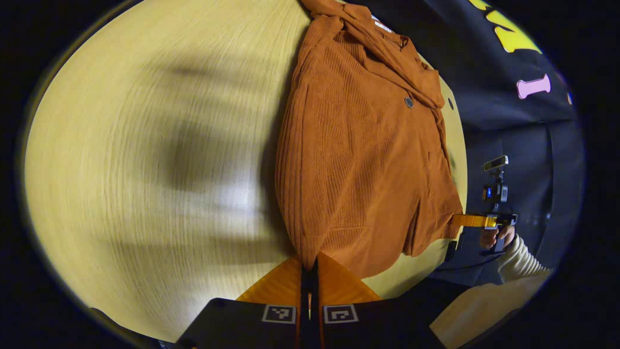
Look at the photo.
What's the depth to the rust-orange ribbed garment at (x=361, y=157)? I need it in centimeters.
18.0 centimeters
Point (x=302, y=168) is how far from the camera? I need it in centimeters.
13.3 centimeters
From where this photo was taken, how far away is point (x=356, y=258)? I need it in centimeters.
17.5 centimeters
